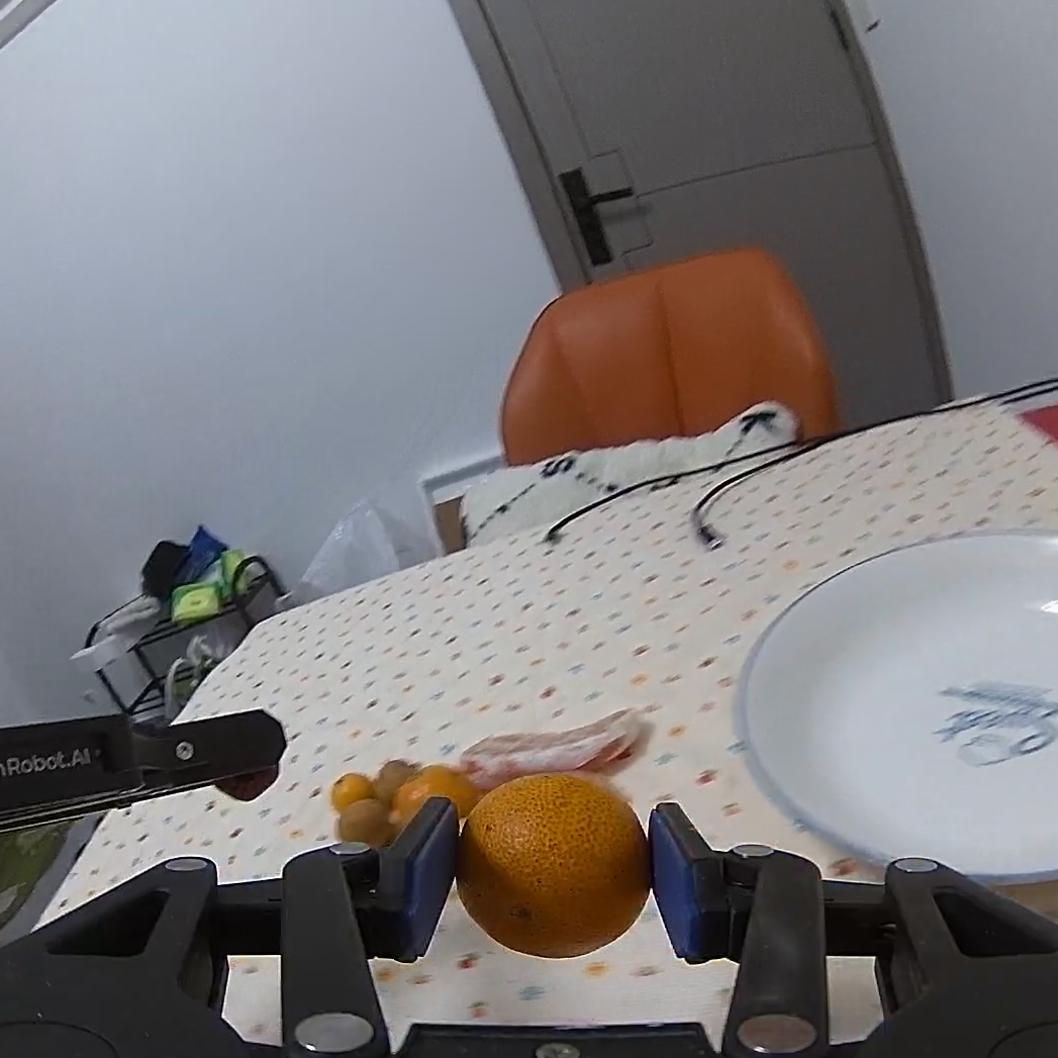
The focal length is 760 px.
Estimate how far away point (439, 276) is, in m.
1.625
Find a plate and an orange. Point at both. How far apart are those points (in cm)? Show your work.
Plate: at (1003, 708), depth ≈ 26.6 cm
Orange: at (555, 850), depth ≈ 11.9 cm
Offset in the image plane ≈ 18.0 cm
Depth offset = 26.6 - 11.9 = 14.7 cm
Straight-line distance = sqrt(offset in the image plane^2 + depth offset^2) = sqrt(18.0^2 + 14.7^2) = 23.2 cm
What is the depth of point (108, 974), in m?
0.058
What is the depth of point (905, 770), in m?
0.265
